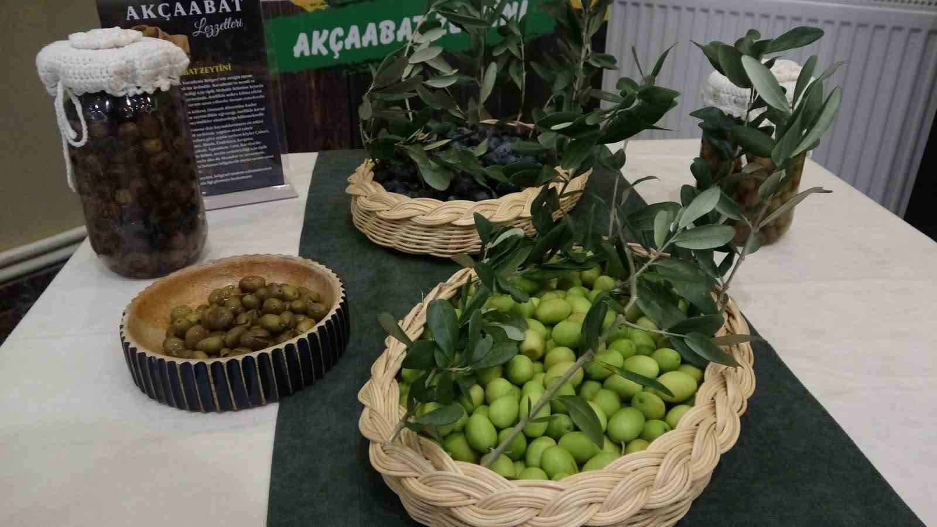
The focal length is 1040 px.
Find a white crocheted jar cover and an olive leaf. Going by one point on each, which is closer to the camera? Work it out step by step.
White crocheted jar cover: pixel (105, 72), depth ≈ 100.9 cm
Olive leaf: pixel (793, 204), depth ≈ 87.3 cm
Depths: 87.3 < 100.9
Closer: olive leaf
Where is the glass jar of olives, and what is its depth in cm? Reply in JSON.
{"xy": [129, 148], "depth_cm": 105.0}
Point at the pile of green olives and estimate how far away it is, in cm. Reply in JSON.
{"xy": [242, 320], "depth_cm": 96.7}
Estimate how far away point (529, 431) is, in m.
0.791
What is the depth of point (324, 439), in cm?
90.0
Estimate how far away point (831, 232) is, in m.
1.252
